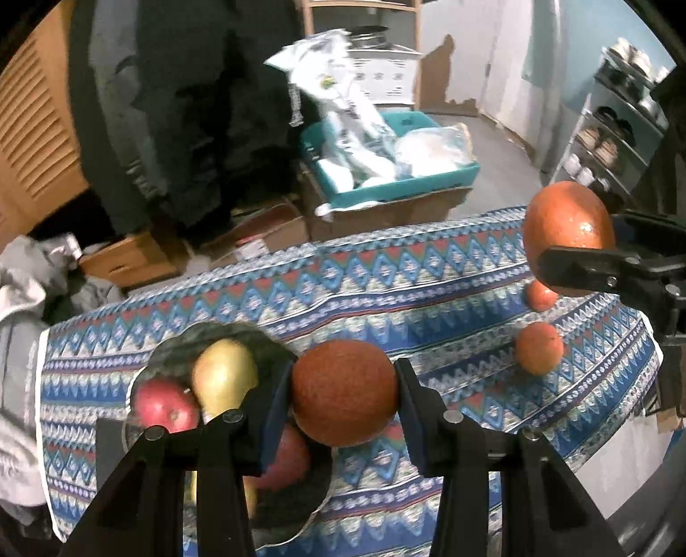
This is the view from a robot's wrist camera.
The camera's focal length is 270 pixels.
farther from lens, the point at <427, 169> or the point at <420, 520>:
The point at <427, 169>.
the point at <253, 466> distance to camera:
5.9 cm.
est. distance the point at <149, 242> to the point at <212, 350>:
57.9 cm.
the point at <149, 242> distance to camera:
61.4 cm.
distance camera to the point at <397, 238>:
35.6 cm.
